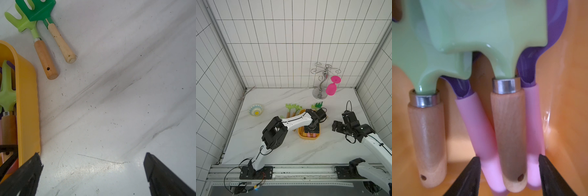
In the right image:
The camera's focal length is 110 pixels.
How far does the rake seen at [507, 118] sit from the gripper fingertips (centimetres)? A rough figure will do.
5

